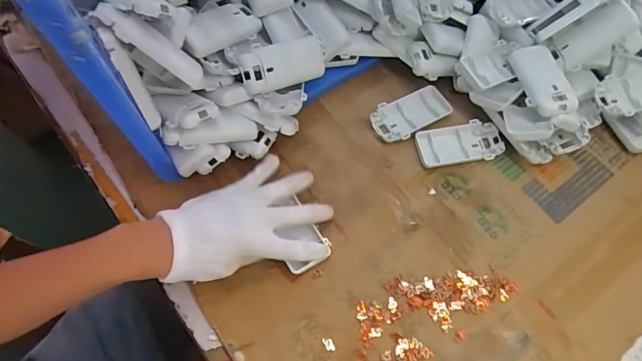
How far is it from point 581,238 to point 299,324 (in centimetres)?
30.3

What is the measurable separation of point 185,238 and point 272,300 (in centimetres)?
10.9

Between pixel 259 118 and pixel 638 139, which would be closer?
pixel 259 118

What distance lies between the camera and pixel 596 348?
400mm

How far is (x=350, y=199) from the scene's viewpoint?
46.4cm

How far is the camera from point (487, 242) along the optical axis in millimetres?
441

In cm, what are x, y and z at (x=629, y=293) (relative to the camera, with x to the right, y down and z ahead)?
(30.5, 11.2, 42.1)

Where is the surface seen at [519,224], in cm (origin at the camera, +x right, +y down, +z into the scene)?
(20.9, 4.7, 44.9)

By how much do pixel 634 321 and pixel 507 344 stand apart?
12.9 centimetres

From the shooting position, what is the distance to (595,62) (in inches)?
19.44

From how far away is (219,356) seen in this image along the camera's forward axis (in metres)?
0.402

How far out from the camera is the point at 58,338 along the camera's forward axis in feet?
1.710

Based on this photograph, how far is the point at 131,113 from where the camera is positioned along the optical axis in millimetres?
358

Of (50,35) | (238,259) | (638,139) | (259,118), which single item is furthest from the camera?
(638,139)

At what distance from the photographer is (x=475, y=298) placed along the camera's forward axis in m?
0.415

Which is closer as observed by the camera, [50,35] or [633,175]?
[50,35]

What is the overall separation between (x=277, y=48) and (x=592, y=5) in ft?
1.098

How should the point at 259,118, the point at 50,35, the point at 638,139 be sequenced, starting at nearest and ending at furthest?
the point at 50,35 → the point at 259,118 → the point at 638,139

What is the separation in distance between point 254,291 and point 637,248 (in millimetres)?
396

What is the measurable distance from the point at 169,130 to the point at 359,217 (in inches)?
8.30

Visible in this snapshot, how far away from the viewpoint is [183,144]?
41.8 centimetres

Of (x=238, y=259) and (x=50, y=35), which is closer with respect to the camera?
(x=50, y=35)

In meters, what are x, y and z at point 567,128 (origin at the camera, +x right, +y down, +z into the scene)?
(0.265, -0.056, 0.459)
